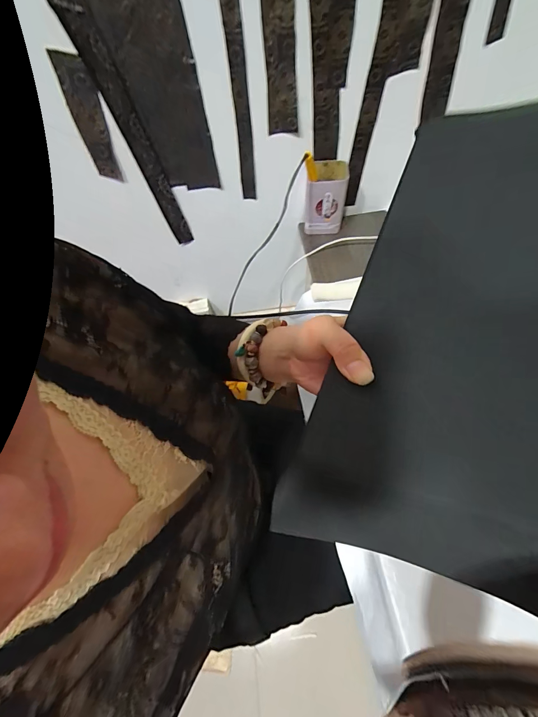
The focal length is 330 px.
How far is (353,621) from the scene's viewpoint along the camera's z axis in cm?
93.6

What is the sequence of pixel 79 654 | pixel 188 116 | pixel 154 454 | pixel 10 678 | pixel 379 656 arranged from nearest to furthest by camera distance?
pixel 10 678 < pixel 79 654 < pixel 154 454 < pixel 379 656 < pixel 188 116

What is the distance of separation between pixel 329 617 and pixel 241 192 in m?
1.14

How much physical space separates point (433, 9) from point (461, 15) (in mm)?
47

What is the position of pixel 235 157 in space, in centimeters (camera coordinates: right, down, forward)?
(-6.0, -35.6, 58.3)

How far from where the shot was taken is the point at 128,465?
0.23 m

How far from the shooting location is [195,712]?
83.8 cm

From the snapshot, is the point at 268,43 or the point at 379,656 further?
the point at 268,43

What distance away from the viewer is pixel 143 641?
0.751 feet

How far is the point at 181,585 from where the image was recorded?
0.26 metres

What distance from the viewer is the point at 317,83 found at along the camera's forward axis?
501mm

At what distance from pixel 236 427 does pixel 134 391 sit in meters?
0.13

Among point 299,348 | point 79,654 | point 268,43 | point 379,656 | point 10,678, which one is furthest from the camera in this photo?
point 268,43

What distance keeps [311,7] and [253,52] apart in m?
0.09

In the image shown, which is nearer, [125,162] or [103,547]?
[103,547]

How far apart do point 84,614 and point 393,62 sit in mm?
722

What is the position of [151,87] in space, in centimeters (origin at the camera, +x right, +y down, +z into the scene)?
(-17.3, -39.8, 48.5)

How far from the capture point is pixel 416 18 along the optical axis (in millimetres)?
446

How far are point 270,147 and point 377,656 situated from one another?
0.77 metres

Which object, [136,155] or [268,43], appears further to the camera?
[136,155]

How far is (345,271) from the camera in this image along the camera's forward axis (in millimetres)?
647

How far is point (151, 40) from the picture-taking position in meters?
0.44

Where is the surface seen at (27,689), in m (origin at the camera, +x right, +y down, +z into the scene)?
(-0.123, 0.169, 0.168)
